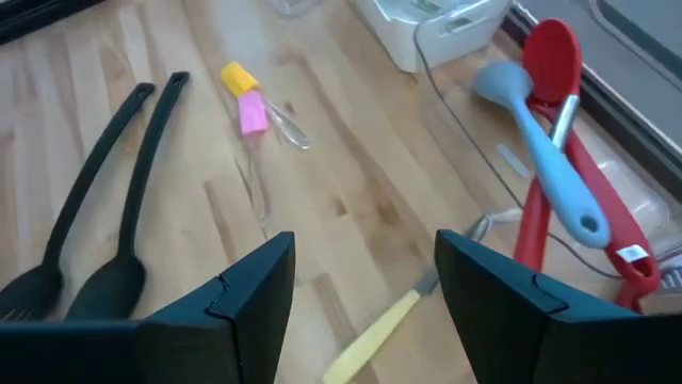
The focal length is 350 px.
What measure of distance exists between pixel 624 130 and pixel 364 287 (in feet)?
0.961

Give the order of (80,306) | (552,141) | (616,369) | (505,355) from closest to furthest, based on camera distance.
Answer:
1. (616,369)
2. (505,355)
3. (552,141)
4. (80,306)

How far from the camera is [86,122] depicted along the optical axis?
17.99 inches

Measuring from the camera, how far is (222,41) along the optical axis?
0.483 metres

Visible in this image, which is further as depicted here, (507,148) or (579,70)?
(507,148)

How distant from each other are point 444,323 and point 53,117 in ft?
1.813

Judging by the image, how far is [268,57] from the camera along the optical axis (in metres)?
0.458

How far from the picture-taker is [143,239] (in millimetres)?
374

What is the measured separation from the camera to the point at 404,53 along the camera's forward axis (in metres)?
0.389

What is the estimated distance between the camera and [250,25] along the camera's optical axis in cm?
48.8

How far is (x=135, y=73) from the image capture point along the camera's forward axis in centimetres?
48.2

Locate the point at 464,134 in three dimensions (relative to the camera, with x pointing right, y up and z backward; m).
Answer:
(0.135, 0.058, -0.371)

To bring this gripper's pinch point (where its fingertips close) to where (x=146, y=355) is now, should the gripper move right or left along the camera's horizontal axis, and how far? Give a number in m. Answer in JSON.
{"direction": "left", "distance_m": 0.031}

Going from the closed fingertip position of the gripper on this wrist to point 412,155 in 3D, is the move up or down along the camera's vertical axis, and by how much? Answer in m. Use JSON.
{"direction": "up", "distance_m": 0.054}

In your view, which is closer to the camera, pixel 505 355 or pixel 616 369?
pixel 616 369

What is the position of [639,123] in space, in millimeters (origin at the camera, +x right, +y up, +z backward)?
(292, 63, -331)

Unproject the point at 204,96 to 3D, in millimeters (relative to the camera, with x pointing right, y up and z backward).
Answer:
(-173, 119, -445)

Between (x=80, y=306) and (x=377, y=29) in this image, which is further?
(x=377, y=29)

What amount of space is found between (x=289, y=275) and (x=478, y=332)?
0.050 m

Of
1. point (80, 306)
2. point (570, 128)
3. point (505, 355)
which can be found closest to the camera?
point (505, 355)

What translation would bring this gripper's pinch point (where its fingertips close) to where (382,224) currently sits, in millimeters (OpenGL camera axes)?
(32, -17, -235)

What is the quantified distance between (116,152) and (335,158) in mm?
277

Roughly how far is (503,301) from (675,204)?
0.359 m

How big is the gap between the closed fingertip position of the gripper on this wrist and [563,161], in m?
0.186

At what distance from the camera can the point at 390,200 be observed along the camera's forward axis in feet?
1.158

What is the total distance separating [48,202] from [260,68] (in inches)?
11.95

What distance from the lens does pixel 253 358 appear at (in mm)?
68
